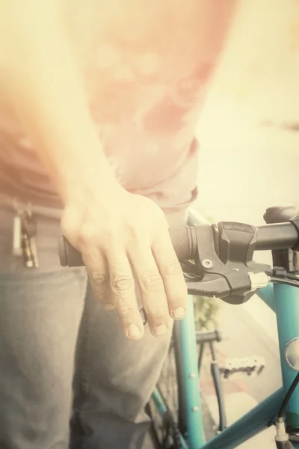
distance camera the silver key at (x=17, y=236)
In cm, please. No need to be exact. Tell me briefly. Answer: It's 65 centimetres away.
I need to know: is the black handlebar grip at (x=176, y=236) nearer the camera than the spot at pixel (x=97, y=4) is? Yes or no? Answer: yes
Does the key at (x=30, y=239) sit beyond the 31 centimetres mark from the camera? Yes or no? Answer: yes
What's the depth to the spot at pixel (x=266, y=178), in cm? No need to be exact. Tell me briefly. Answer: Roughly 75 centimetres from the viewpoint.
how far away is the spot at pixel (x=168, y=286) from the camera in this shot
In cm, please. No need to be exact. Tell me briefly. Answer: 49 centimetres from the camera.
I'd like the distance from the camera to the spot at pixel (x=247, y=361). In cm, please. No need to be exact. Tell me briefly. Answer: Its depth is about 78 centimetres.
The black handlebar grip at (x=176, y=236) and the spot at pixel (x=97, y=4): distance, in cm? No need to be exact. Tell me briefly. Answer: roughly 28 centimetres
